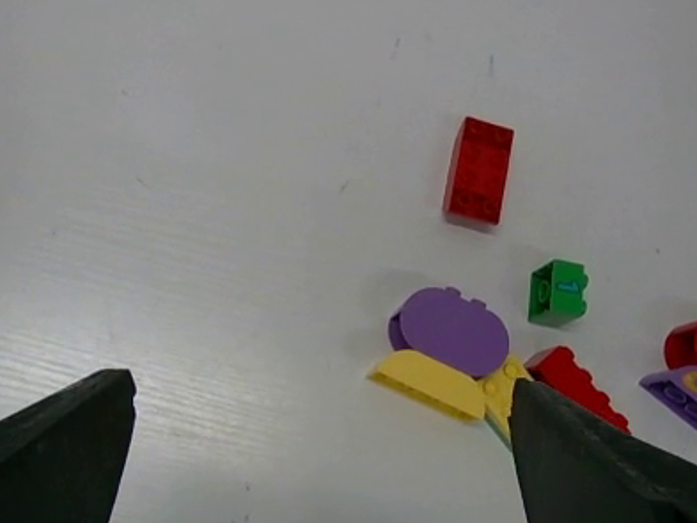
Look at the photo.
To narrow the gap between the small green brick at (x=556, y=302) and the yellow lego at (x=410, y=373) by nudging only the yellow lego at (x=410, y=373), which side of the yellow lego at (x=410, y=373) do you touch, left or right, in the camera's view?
left
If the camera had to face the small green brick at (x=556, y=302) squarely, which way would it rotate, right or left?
right
